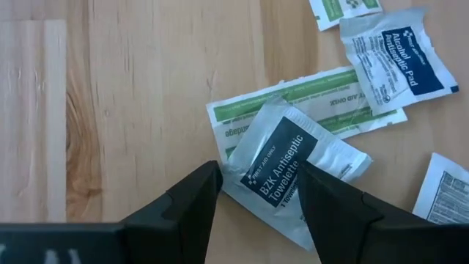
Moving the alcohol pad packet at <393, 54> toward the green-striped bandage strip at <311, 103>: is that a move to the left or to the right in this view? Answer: left
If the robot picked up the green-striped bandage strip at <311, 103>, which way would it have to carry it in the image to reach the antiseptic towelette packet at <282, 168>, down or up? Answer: down
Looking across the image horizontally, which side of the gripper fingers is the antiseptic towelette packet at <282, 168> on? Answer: right
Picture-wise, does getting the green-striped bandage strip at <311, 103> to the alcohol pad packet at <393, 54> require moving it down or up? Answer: up
